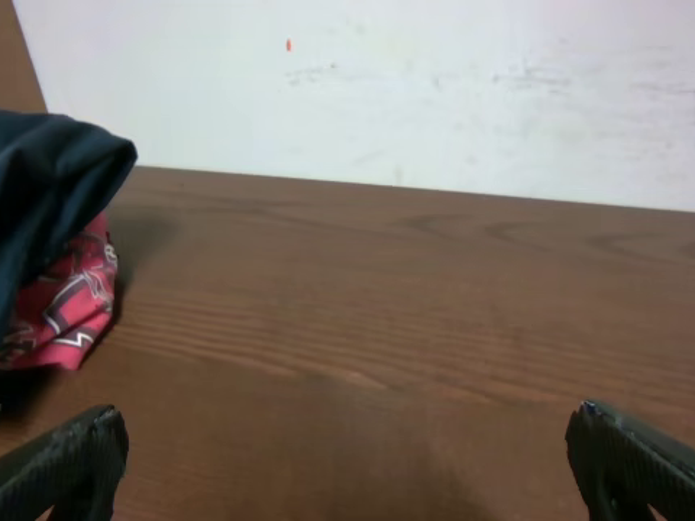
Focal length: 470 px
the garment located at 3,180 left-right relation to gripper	Left.
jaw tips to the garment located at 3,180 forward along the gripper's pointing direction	201mm.
